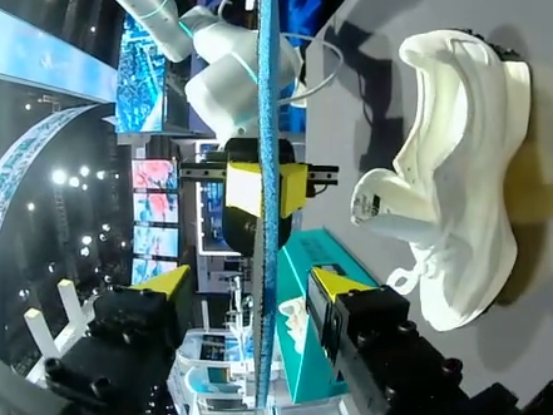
Operator: How far does the camera sit from the spot at (70, 102)? [feet]
Robot: Approx. 12.5 ft
Operator: How far does the camera sit from the spot at (63, 113)? [feet]
Robot: Approx. 11.4 ft
Operator: How far does the camera sit from the spot at (403, 133)? [feet]
Robot: Approx. 1.2 ft
Operator: How far does the camera sit from the spot at (75, 82)? [feet]
Robot: Approx. 11.3 ft
Operator: How far does the camera sit from the spot at (162, 74)? [feet]
Robot: Approx. 6.4 ft
Operator: How far does the camera sit from the spot at (230, 359)? [feet]
Robot: Approx. 16.2 ft
Operator: How far is the spot at (67, 223) from me, looking through this camera? [feet]
Robot: Approx. 13.7 ft
